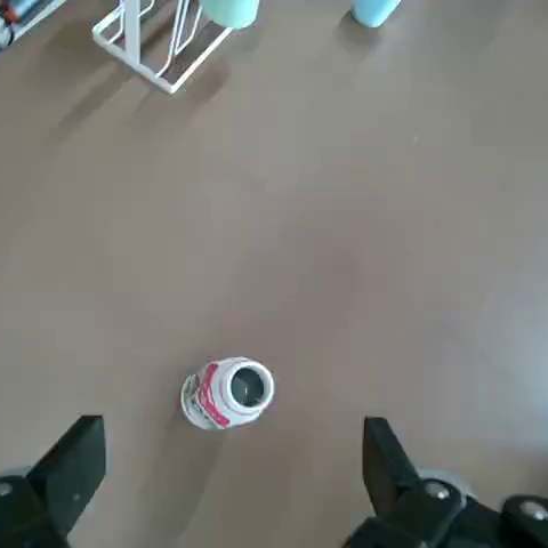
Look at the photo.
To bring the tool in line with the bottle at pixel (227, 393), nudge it left.
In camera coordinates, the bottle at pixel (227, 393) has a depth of thirteen inches.
